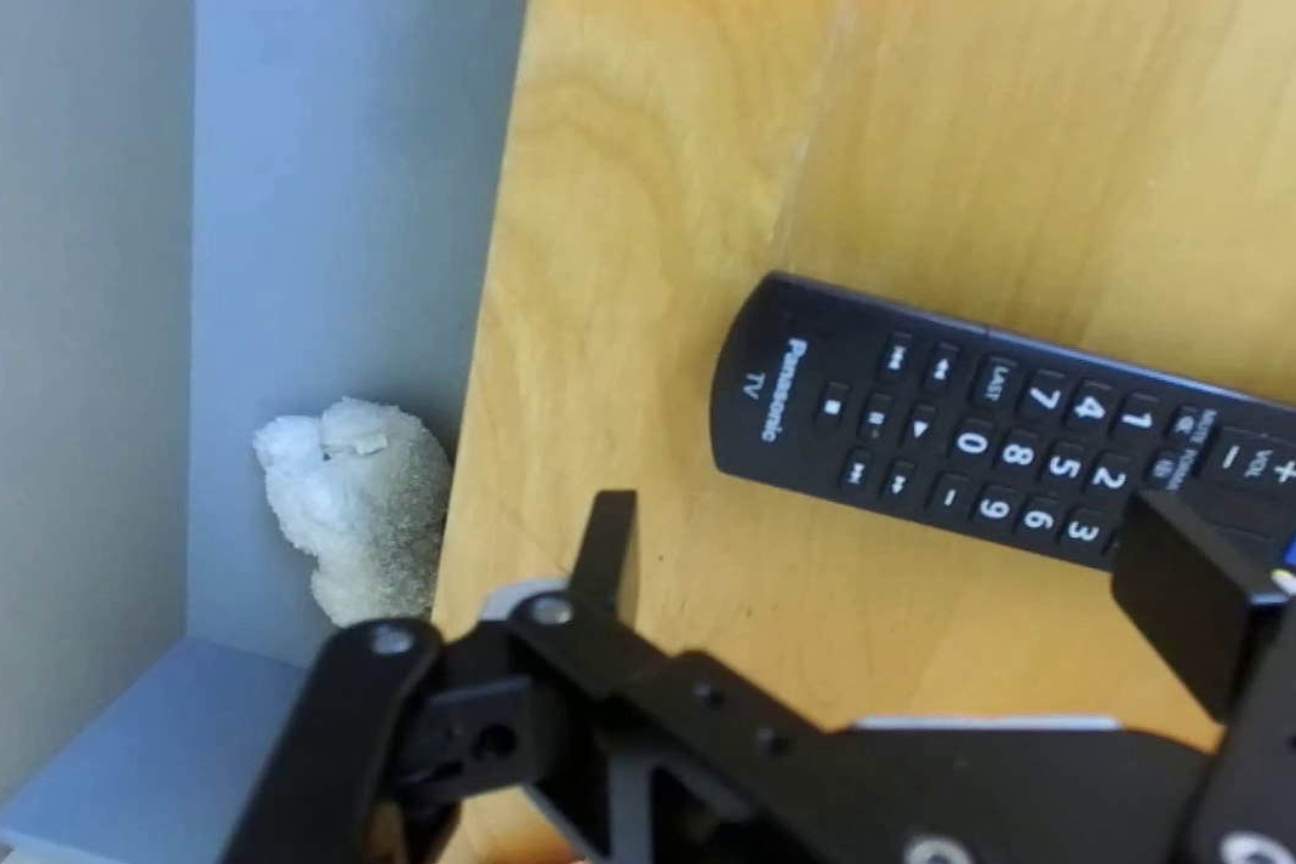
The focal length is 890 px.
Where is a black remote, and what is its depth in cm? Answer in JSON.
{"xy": [919, 416], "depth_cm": 19.7}
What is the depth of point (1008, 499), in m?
0.203
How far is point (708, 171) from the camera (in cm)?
20.6
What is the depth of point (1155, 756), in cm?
9.2
